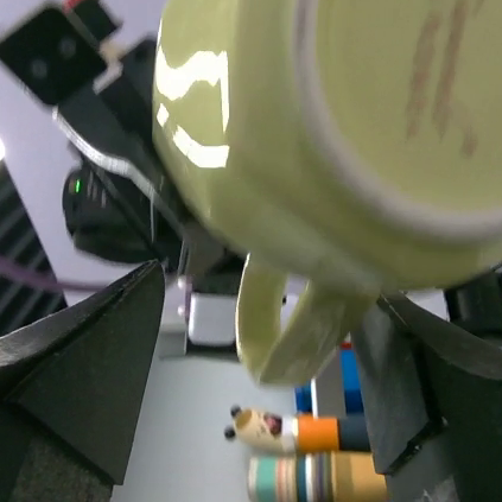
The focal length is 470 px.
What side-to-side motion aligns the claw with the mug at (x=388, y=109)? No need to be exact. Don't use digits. twenty-two millimetres right
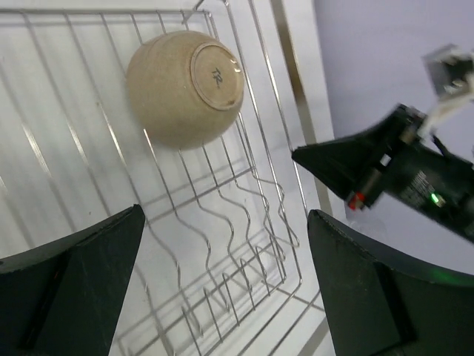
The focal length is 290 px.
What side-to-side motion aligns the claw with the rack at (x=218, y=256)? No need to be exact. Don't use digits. seventeen millimetres left
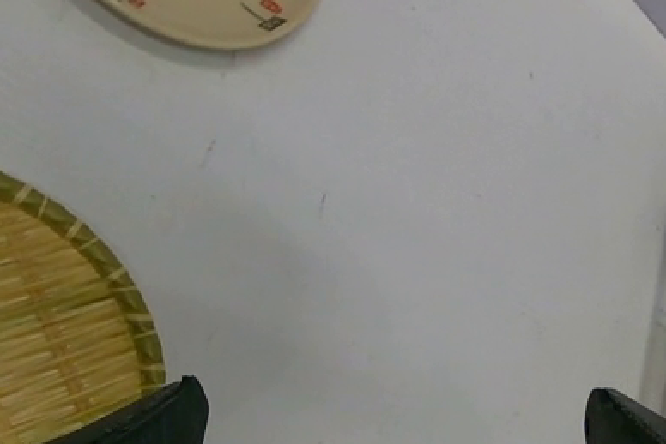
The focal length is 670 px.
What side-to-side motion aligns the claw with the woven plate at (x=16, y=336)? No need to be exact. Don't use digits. one hundred forty-six millimetres left
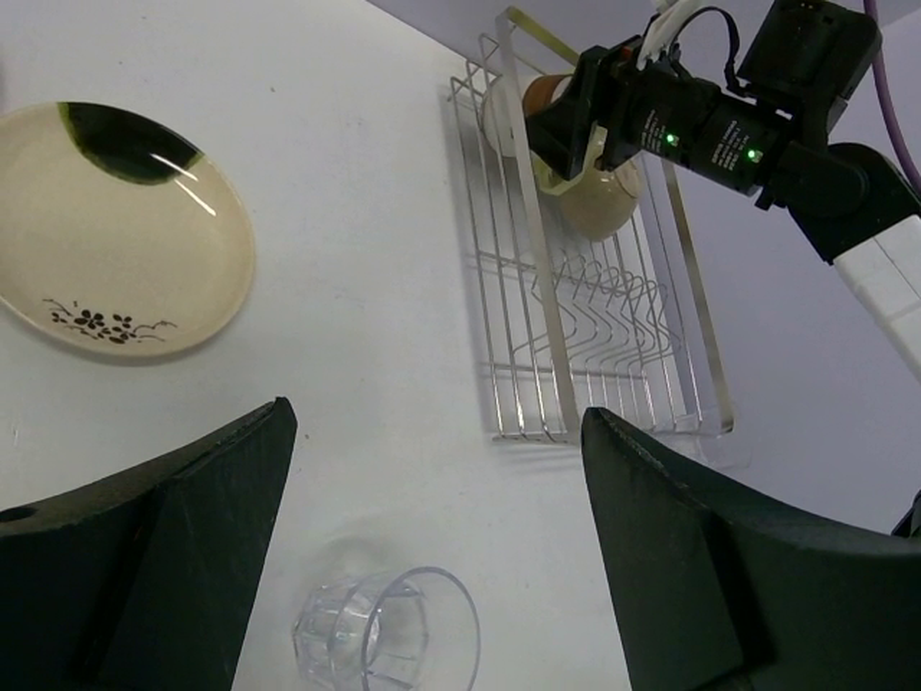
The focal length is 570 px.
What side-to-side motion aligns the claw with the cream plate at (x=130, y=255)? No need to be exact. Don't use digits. one hundred ninety-one millimetres left
